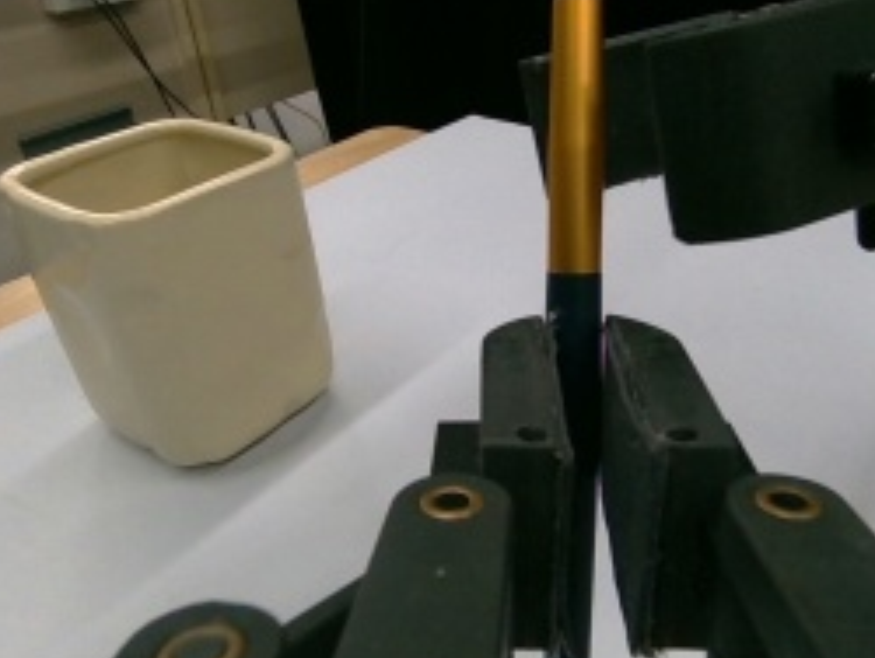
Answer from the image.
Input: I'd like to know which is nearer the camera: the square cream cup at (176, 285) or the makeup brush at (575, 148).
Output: makeup brush
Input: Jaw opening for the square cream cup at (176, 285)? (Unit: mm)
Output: 98
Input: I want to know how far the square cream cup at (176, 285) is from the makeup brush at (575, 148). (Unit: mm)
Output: 190
